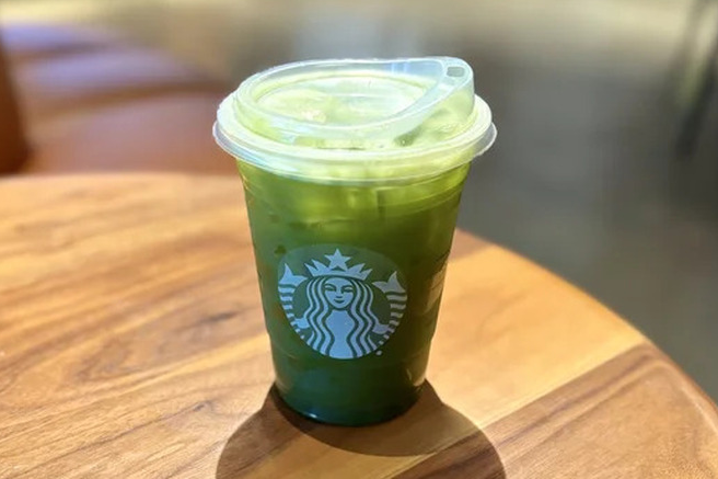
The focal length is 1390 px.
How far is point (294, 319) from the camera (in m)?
0.524
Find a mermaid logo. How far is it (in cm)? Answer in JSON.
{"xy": [342, 299], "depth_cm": 51.0}
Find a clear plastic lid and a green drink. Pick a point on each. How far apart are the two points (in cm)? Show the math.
Clear plastic lid: at (357, 118), depth ≈ 50.8 cm
Green drink: at (352, 219), depth ≈ 49.7 cm
Difference in the image plane ≈ 3.7 cm
Depth difference = 50.8 - 49.7 = 1.1 cm
Total distance = sqrt(difference in the image plane^2 + depth difference^2) = sqrt(3.7^2 + 1.1^2) = 3.9 cm
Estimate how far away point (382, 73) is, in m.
0.545
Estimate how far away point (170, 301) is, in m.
0.621
